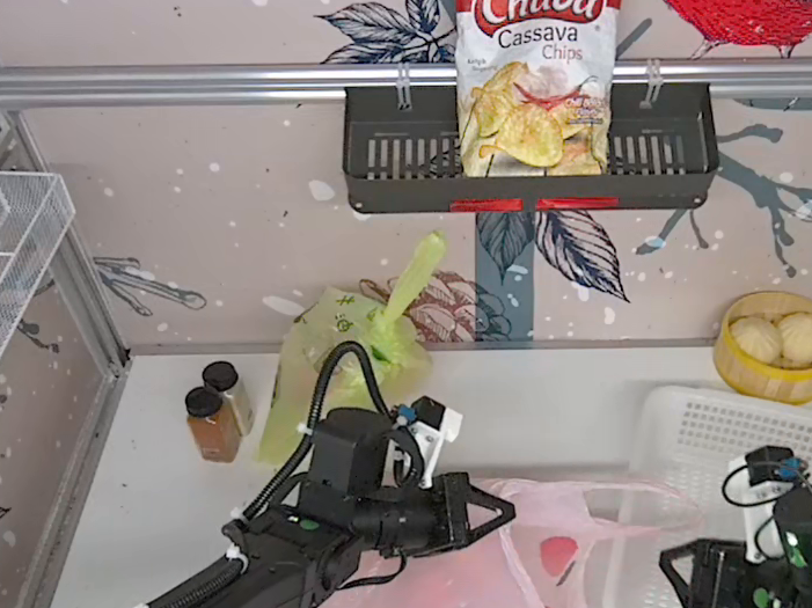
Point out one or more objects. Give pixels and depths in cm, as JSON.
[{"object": "green avocado print plastic bag", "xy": [336, 315], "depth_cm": 98.5}, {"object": "Chuba cassava chips bag", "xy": [534, 92], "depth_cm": 86.7}, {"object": "brown spice jar", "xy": [214, 429], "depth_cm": 105.8}, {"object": "white wire mesh shelf", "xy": [9, 218], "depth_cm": 94.3}, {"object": "yellow bowl with buns", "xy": [773, 346], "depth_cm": 115.2}]
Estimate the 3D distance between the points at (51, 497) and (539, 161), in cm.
77.5
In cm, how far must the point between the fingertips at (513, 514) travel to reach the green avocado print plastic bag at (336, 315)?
32.8
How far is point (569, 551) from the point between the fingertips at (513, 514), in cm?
13.3
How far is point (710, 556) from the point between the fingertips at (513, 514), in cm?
22.9
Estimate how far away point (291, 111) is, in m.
1.015
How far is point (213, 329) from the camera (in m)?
1.242
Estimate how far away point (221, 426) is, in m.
1.069
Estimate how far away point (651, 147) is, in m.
0.956
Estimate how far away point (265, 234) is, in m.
1.139
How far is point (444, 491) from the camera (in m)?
0.760
